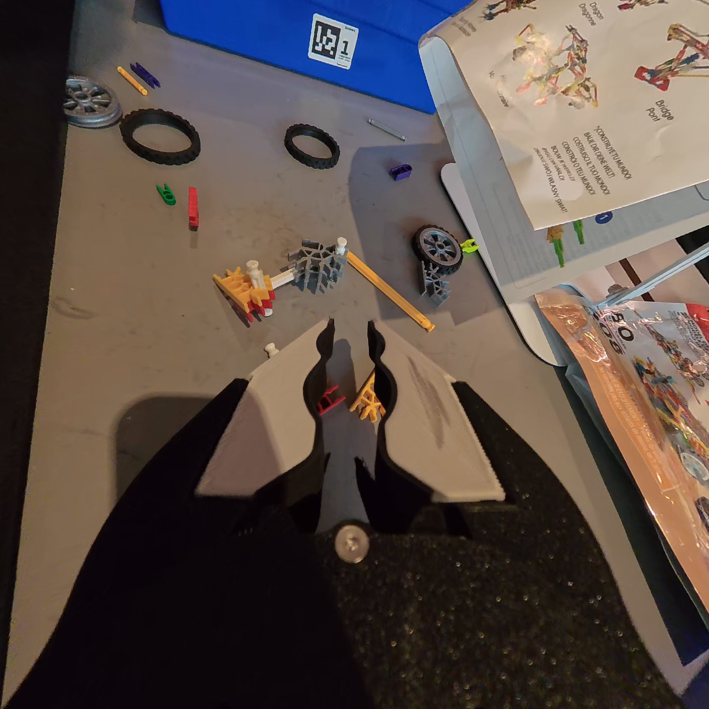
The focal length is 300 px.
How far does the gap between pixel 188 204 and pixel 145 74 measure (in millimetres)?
137

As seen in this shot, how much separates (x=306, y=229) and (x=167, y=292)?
10.1 cm

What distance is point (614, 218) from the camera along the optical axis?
0.151m

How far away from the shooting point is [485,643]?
41mm

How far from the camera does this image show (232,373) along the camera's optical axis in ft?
0.513

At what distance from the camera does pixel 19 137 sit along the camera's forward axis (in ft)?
0.490

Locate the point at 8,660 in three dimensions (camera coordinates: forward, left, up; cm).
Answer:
(9.7, 11.3, -10.0)

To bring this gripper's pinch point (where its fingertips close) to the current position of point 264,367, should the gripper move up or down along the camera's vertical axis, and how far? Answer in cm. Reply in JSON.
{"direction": "down", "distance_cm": 1.9}

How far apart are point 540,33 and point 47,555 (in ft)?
0.940

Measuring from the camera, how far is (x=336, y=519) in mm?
145

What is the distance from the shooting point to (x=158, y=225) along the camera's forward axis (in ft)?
0.578

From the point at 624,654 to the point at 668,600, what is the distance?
23.9 cm

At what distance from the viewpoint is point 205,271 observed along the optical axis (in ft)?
0.573

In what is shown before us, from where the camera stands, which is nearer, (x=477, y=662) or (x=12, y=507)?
(x=477, y=662)

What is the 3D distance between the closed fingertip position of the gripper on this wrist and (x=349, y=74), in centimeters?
29.3

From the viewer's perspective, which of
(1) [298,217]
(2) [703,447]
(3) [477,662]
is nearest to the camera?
(3) [477,662]

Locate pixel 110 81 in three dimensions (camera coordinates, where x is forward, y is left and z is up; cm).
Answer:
(20.7, 17.0, 19.0)

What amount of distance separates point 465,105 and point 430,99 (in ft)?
0.550

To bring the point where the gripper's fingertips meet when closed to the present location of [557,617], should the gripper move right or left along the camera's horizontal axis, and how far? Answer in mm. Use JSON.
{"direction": "right", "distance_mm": 29}

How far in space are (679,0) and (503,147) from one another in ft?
0.292

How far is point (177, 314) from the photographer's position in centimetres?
15.9

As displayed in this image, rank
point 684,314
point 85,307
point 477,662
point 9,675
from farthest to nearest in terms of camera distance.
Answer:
point 684,314 > point 85,307 > point 9,675 > point 477,662

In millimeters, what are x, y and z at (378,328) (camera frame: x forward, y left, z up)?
(126, -10, 11)

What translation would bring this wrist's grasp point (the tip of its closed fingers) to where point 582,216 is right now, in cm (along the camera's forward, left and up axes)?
(-4.9, -7.9, 3.3)

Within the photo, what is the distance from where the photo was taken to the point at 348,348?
0.607ft

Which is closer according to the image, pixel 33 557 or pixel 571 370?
pixel 33 557

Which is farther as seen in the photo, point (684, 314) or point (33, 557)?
point (684, 314)
